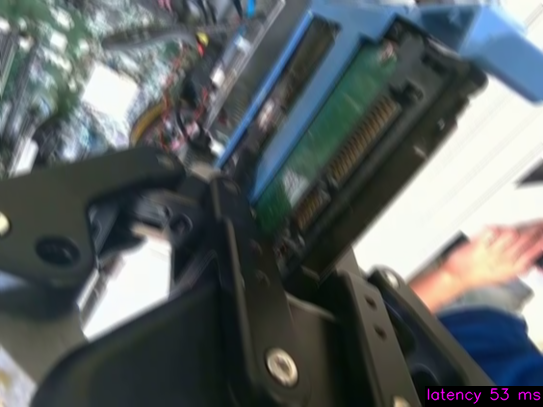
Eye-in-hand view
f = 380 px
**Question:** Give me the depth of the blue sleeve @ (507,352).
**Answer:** 67cm

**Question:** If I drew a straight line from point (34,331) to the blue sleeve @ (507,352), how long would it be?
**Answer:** 79cm

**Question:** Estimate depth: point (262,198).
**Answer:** 13cm

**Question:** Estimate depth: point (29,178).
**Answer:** 8cm

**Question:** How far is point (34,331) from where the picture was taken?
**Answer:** 6cm

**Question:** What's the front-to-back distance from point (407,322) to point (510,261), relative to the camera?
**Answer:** 50cm

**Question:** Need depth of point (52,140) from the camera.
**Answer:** 38cm

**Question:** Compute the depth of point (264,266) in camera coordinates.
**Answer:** 9cm

